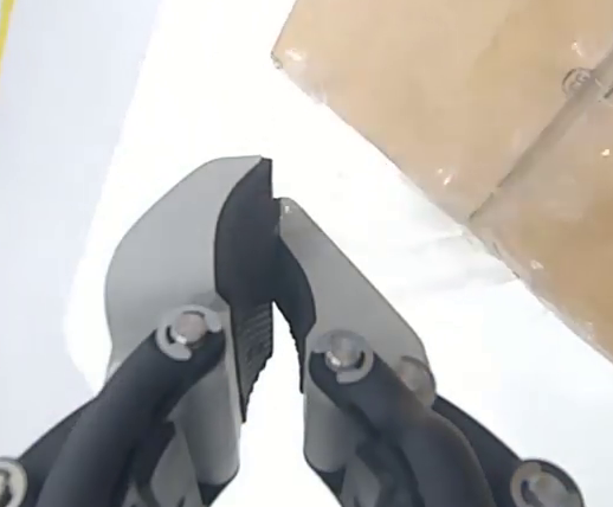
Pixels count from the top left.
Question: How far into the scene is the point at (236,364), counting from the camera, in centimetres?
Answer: Around 9.8 cm

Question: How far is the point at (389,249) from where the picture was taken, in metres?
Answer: Around 0.419 m

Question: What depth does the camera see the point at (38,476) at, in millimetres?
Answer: Around 76 mm

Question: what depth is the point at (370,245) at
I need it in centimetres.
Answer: Around 42.9 cm

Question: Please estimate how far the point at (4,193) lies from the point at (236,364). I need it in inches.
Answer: Around 92.2 in

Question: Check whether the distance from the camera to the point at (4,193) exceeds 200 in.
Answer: No

